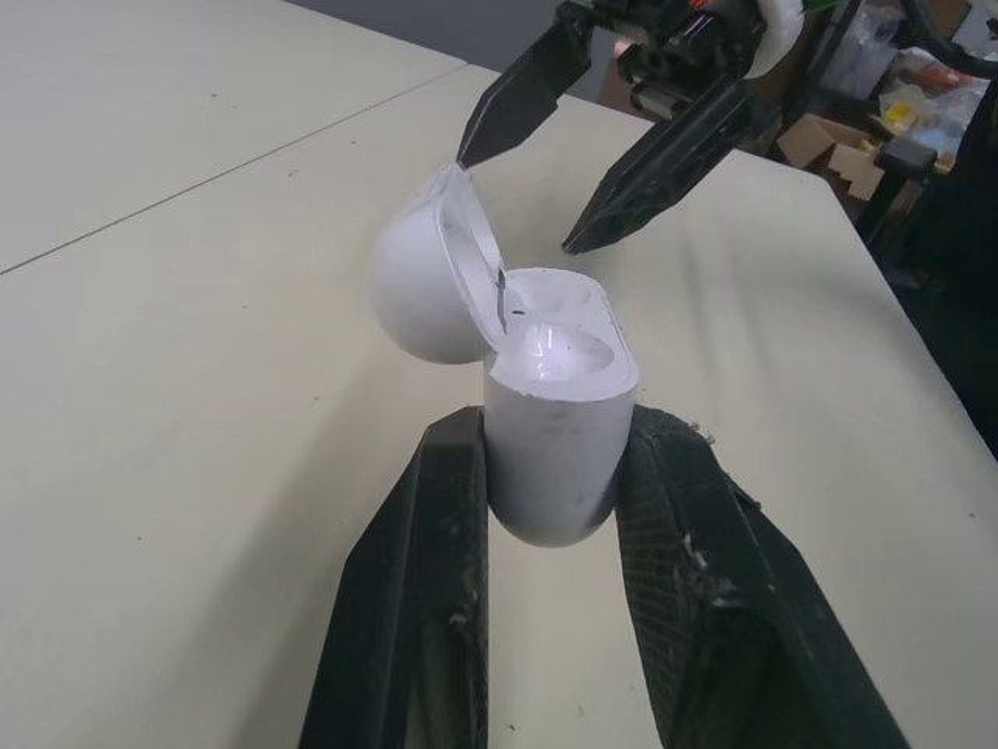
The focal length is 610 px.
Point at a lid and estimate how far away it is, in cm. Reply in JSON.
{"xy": [438, 261], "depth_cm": 7.7}
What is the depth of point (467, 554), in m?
0.064
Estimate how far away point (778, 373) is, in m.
0.316
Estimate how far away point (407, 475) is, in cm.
7.4
